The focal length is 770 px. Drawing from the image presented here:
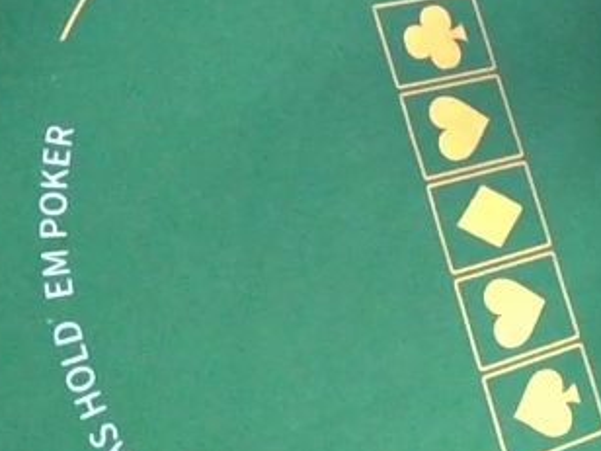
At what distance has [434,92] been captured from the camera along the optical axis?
0.364 m

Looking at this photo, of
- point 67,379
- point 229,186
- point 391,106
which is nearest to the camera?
point 67,379

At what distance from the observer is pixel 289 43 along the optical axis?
13.79 inches

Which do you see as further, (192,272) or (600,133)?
(600,133)

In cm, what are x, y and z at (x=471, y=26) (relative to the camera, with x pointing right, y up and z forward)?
(8.5, 10.0, 37.5)

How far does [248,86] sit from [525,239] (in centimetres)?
15.0

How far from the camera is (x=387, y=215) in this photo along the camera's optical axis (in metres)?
0.350

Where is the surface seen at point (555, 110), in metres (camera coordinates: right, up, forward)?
(0.129, 0.058, 0.380)

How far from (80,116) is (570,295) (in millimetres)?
241

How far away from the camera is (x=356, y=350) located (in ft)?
1.110

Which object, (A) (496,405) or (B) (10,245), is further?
(A) (496,405)

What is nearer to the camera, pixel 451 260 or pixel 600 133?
pixel 451 260

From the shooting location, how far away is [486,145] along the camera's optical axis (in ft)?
1.205

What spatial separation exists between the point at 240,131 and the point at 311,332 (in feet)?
0.306

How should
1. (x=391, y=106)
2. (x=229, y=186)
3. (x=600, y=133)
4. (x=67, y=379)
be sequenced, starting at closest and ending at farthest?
(x=67, y=379), (x=229, y=186), (x=391, y=106), (x=600, y=133)

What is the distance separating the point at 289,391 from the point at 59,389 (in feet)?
0.305

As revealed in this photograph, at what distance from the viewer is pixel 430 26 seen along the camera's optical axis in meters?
0.369

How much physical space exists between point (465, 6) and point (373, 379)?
187mm

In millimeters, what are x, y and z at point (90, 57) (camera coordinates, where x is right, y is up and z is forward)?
(-90, 73, 328)

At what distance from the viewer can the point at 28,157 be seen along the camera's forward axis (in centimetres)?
31.6

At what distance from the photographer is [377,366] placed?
1.115 feet

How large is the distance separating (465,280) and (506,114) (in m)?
0.086

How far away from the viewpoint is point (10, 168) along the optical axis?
0.314 meters
